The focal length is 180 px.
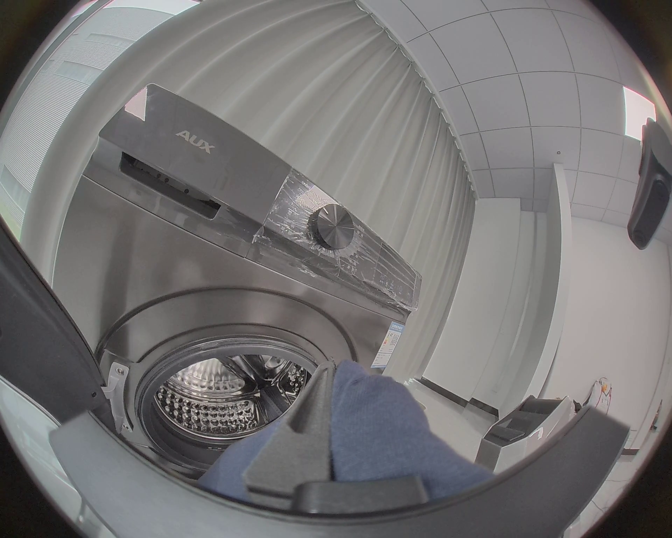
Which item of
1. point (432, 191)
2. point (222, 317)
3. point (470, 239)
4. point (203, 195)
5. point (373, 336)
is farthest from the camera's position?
point (470, 239)

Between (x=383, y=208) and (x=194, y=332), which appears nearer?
(x=194, y=332)

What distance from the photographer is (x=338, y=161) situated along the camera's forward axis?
0.806 meters

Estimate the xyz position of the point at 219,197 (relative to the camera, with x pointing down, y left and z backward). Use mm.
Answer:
(-68, 110, -148)

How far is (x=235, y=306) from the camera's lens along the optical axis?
192mm

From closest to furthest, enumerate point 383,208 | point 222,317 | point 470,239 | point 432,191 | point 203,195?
point 203,195 < point 222,317 < point 383,208 < point 432,191 < point 470,239

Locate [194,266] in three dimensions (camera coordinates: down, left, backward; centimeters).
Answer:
(-0.2, 14.1, -15.4)

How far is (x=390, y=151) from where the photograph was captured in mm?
1016

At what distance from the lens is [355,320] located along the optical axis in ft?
0.969

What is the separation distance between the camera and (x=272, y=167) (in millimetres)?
183

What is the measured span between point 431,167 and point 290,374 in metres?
1.789

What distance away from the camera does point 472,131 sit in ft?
4.890

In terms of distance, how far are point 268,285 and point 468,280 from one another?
2745 millimetres

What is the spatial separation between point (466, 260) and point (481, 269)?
25.8cm

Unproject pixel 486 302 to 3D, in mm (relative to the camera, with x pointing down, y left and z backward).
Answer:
(429, -1940, -1894)

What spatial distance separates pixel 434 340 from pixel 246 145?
2587mm

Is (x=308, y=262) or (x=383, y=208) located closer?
(x=308, y=262)

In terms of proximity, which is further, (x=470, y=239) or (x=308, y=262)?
(x=470, y=239)

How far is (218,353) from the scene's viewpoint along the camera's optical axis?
18.2cm

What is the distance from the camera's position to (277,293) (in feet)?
0.701

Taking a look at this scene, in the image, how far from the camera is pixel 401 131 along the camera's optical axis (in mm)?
1059

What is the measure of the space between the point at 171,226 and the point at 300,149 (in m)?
0.728

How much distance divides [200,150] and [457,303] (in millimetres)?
2756
